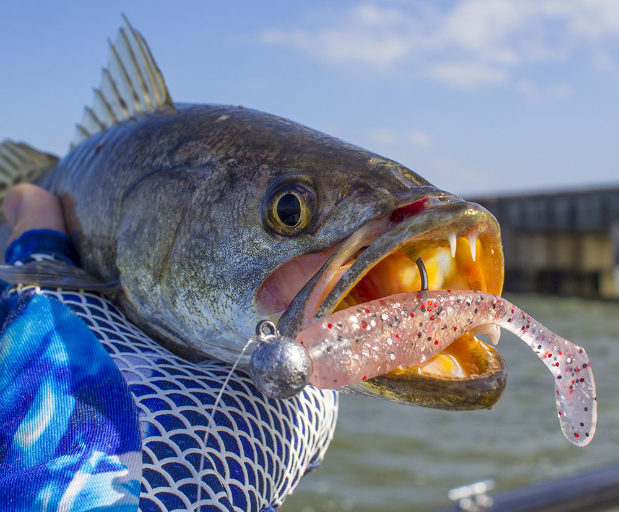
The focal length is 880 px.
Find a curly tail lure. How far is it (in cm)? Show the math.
Position in the image: (415, 344)
Endpoints: (259, 337), (588, 362)
Size in the image = √((588 − 259)² + (362 − 337)²) = 330 px
Physical size ≈ 7.8 cm
Distance from the camera = focal length × physical size ÷ size in the image = 880 × 7.8 ÷ 330 = 20.8 cm
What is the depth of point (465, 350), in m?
0.224
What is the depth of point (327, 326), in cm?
20.4
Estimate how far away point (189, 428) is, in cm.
23.1
